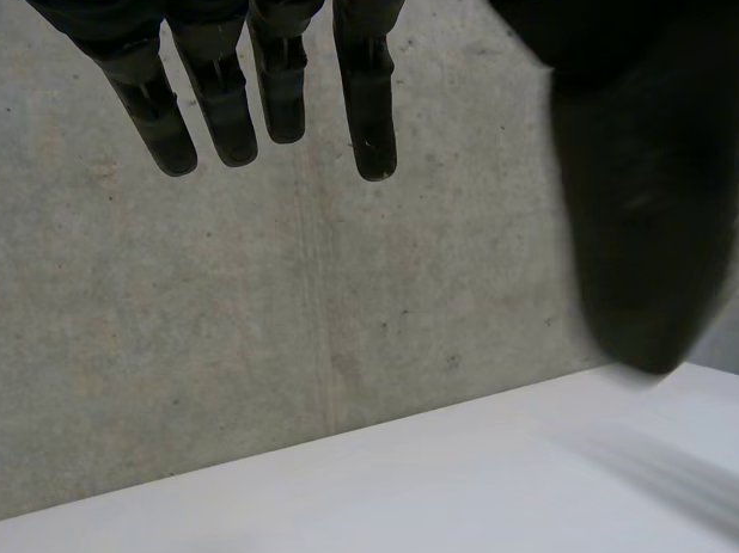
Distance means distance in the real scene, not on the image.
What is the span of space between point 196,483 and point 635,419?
597mm

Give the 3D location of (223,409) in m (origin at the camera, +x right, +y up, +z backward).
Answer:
(-0.200, -0.182, -0.639)

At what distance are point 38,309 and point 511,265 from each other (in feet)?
2.214

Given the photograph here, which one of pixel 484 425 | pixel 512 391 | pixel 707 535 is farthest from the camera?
pixel 512 391

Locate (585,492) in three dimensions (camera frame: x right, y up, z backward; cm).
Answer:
(23.1, -23.2, -49.4)

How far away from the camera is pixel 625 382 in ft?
2.537

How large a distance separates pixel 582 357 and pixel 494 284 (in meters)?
0.242

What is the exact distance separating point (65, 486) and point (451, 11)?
850 mm

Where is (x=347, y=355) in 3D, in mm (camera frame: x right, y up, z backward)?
(-33, -118, -698)

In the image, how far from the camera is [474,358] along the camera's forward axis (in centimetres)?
77.5

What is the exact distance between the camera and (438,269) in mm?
739

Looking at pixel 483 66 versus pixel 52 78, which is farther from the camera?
pixel 483 66

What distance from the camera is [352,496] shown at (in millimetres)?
539

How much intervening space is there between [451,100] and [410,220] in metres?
0.198

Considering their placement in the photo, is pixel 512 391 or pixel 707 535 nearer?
pixel 707 535

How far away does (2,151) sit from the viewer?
21.05 inches

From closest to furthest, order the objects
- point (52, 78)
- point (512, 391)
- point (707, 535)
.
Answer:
point (707, 535), point (52, 78), point (512, 391)

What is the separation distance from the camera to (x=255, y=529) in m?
0.493

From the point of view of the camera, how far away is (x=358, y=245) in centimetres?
69.2

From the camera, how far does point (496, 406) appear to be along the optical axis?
0.739 meters

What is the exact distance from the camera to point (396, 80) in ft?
2.281

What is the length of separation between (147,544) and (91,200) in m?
0.397
